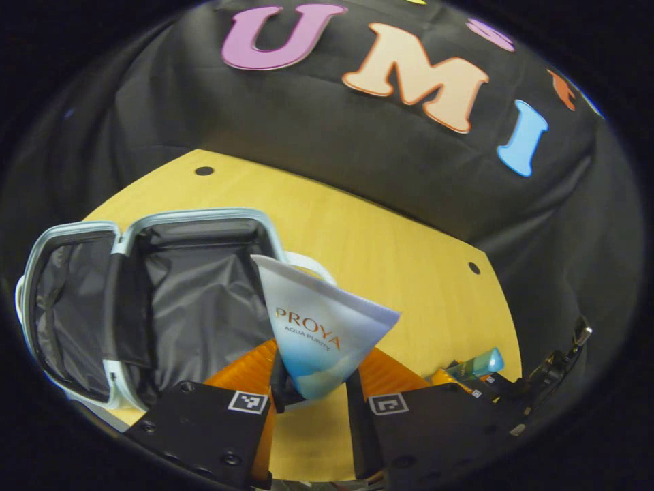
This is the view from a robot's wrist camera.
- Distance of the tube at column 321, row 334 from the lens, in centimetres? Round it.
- 8 cm
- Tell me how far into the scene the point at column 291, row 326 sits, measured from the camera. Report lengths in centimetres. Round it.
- 8 cm
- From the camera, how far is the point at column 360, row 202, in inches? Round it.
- 24 in
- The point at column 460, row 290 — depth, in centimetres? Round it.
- 47 cm
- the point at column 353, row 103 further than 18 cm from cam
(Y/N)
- Y
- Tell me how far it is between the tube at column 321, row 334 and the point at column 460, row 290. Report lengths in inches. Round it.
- 21 in
